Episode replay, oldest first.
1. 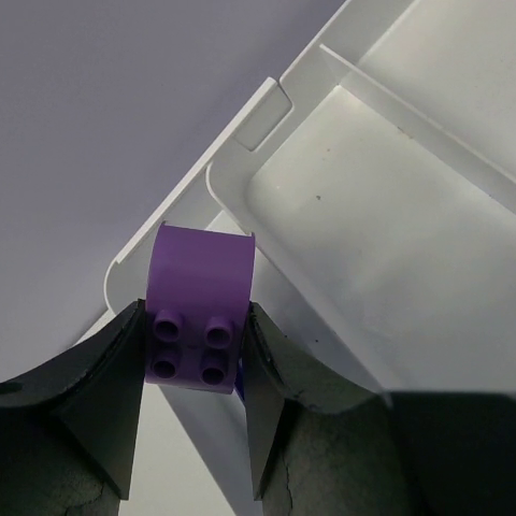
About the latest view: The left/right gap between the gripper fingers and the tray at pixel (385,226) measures 0.083 m right.
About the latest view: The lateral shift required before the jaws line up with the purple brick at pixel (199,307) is 0.002 m right.
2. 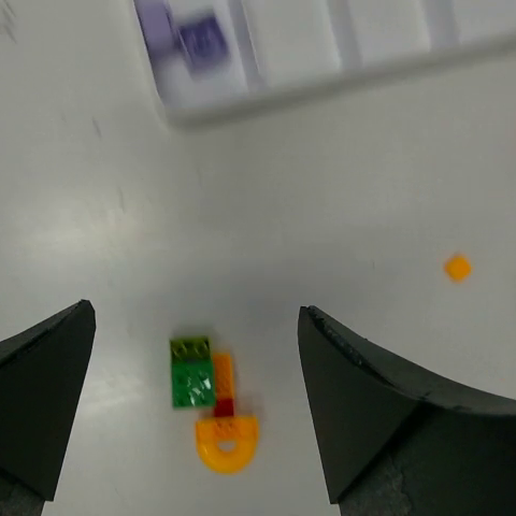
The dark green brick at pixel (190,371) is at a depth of 0.303 m.
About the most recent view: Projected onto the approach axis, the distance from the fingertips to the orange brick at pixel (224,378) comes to 0.057 m.
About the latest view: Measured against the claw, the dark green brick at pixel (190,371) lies left.
